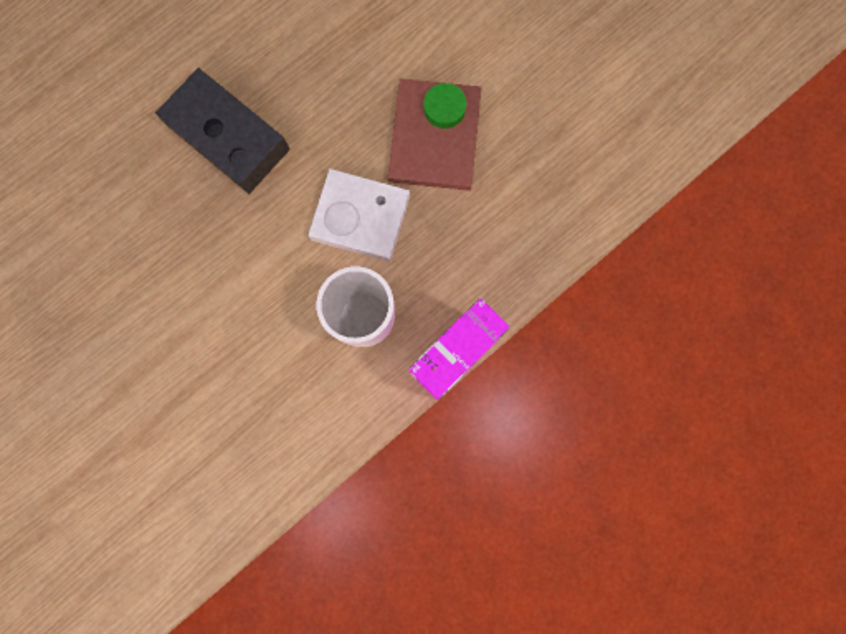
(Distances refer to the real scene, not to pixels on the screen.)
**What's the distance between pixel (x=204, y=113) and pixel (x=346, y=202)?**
143 mm

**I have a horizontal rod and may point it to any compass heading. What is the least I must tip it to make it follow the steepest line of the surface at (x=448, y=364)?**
0°

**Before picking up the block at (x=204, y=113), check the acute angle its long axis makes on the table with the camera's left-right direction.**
40°

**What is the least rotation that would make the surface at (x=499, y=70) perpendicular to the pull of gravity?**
0°

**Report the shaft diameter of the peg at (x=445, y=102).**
37 mm

